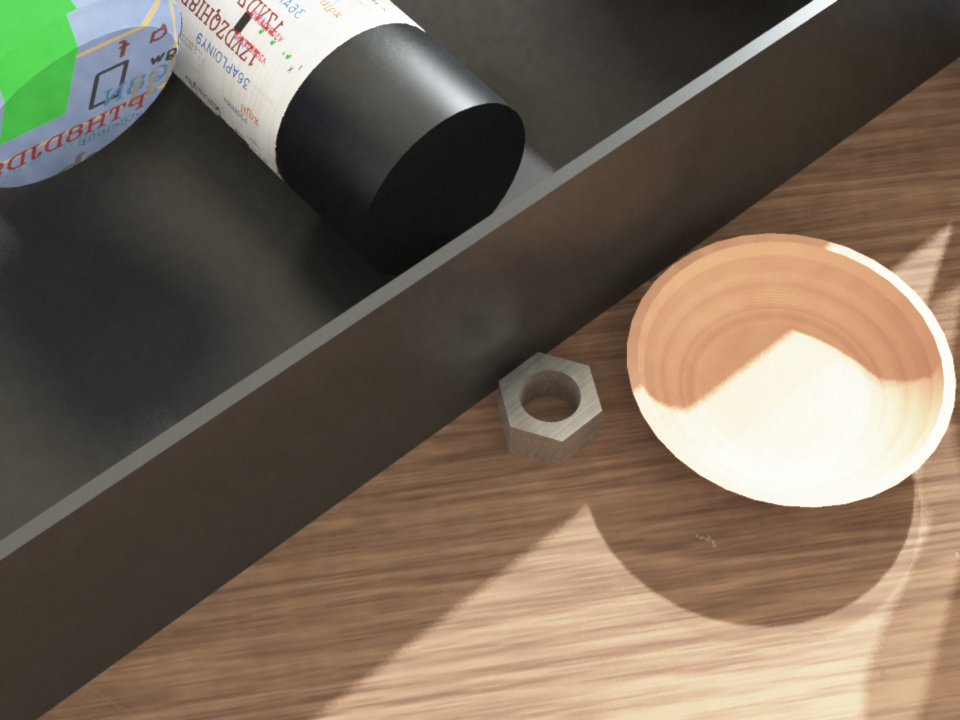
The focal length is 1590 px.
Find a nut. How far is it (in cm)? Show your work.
Location: (549, 383)
Endpoints: (498, 395), (599, 422)
Size in pixels = √((599 − 498)² + (422 − 395)²) = 105 px
Physical size ≈ 2.8 cm
Depth = focal length × physical size ÷ size in pixels = 1590 × 2.8 ÷ 105 = 42.4 cm
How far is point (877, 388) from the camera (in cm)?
44.9
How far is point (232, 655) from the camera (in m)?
0.408
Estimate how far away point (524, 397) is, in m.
0.446
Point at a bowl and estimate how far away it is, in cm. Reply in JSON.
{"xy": [791, 370], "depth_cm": 45.3}
